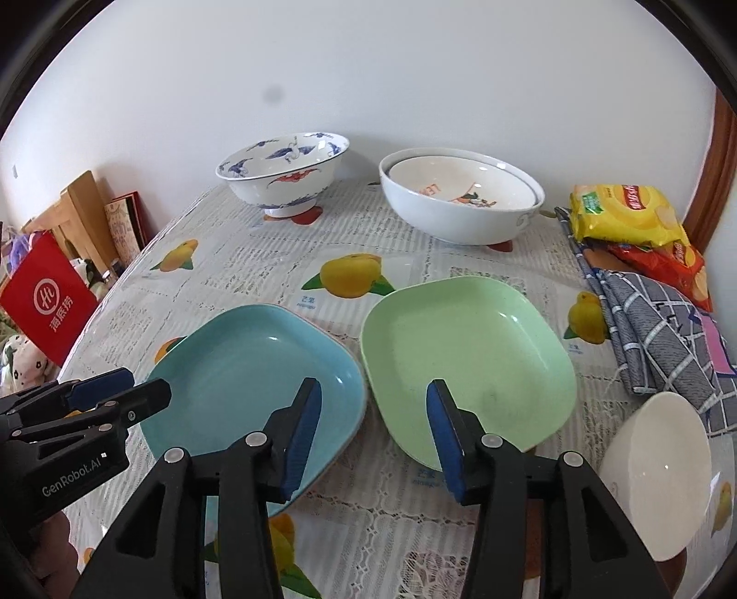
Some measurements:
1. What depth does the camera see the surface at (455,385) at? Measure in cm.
Roughly 19.5cm.
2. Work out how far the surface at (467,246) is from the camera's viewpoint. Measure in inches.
Roughly 11.8in.
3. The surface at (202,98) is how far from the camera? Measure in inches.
Roughly 13.2in.
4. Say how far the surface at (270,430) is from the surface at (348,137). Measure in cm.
Roughly 43.7cm.
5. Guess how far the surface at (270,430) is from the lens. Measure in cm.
Roughly 7.8cm.
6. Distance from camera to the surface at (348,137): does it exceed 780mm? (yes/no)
No.
